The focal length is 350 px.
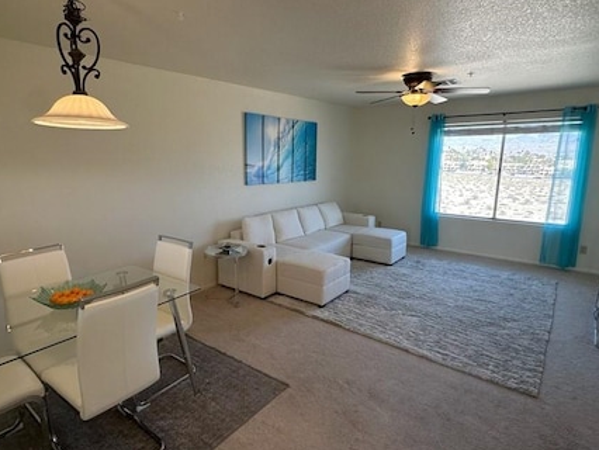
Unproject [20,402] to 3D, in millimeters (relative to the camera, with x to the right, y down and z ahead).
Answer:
(-1320, 837, 1521)

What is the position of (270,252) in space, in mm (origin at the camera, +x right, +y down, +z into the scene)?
(-352, 303, 3911)

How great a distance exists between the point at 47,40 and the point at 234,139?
2164mm

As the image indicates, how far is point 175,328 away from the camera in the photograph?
230 centimetres

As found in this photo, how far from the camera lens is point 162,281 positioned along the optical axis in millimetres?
2429

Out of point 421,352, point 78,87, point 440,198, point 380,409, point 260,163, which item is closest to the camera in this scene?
point 78,87

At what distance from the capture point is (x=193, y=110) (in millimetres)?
3680

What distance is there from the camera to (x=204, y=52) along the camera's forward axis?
110 inches

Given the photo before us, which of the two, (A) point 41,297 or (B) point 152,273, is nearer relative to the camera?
(A) point 41,297

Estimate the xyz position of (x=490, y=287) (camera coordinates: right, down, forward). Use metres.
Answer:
(2.24, 0.74, 4.48)

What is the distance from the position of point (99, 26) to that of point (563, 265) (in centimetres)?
604

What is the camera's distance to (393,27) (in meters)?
2.38

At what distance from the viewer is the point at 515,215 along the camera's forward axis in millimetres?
5563

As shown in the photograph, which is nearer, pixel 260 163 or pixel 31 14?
pixel 31 14

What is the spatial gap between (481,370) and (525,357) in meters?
0.46

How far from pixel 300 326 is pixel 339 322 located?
0.38 metres

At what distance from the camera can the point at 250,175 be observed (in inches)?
179

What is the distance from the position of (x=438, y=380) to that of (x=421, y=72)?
9.24 feet

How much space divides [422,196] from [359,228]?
1255mm

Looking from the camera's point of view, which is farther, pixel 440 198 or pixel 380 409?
pixel 440 198

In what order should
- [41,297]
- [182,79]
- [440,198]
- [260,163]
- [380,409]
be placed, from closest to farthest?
1. [41,297]
2. [380,409]
3. [182,79]
4. [260,163]
5. [440,198]

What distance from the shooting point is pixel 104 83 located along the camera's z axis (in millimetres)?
2860

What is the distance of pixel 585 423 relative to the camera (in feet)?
7.59
